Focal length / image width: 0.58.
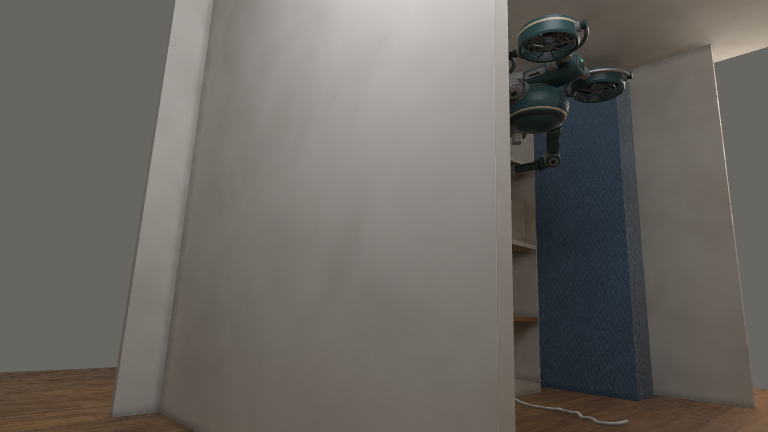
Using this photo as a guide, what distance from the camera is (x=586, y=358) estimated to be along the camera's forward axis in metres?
2.971

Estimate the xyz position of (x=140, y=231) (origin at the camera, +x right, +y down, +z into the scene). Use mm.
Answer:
(-1072, 68, 2000)

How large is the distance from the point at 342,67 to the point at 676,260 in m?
2.747

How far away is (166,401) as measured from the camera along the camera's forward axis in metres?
1.922

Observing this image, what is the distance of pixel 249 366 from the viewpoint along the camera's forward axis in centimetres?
149.2

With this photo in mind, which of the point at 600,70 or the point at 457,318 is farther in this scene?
the point at 600,70

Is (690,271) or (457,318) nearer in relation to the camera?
(457,318)

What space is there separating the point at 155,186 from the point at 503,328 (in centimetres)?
177.2

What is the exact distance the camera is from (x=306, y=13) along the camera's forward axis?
163.1 centimetres

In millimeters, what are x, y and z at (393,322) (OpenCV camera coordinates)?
(22, 250, 1066)

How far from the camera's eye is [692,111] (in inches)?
122.71

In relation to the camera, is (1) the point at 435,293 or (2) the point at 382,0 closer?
(1) the point at 435,293

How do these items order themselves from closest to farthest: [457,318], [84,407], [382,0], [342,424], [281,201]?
1. [457,318]
2. [342,424]
3. [382,0]
4. [281,201]
5. [84,407]

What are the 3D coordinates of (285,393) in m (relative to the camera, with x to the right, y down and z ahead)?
(-0.287, 0.517, 1.324)

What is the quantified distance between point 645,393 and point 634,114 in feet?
6.428

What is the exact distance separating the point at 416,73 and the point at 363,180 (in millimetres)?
311

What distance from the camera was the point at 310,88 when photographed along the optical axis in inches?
59.86

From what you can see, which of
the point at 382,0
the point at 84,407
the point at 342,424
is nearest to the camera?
the point at 342,424

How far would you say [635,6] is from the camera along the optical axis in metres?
2.776

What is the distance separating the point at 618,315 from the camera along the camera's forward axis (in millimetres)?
2878

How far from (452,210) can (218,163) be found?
51.76 inches

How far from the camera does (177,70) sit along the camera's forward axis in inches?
86.70

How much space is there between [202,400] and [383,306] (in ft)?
3.313
